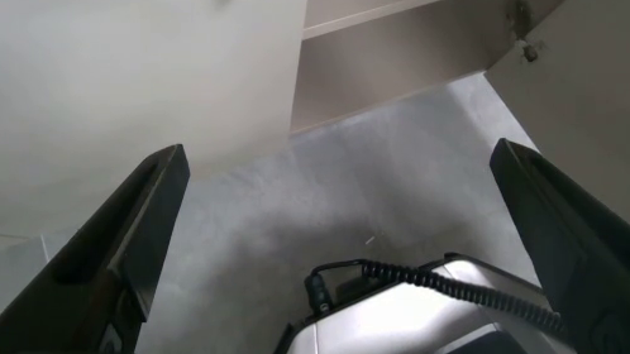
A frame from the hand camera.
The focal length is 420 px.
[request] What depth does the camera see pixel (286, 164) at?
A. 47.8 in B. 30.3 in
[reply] B
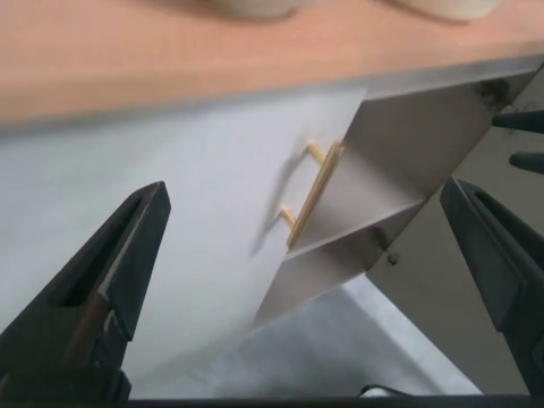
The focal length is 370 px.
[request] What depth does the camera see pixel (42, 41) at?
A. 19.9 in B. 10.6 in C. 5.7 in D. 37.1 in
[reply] C
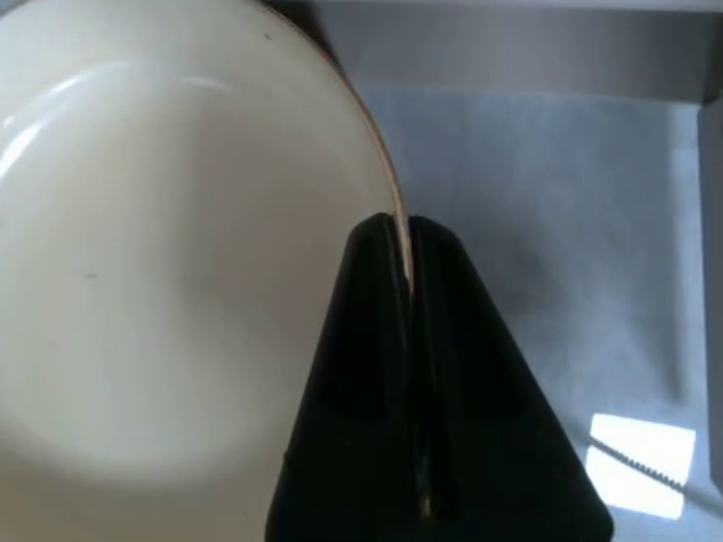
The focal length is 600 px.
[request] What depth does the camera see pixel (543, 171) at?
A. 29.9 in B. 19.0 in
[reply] A
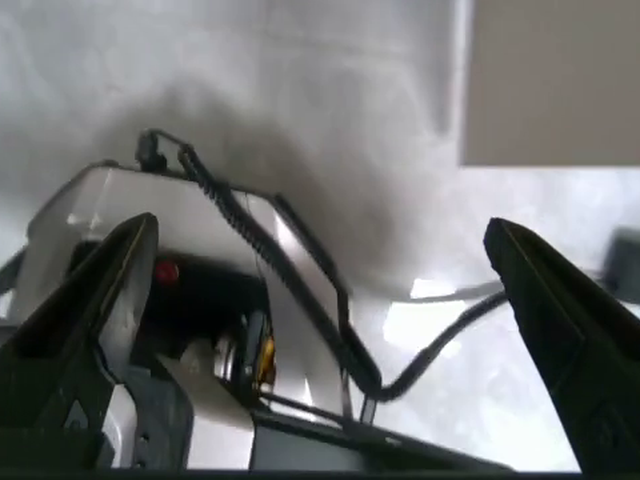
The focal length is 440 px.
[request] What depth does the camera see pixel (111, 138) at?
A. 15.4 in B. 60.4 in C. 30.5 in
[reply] C
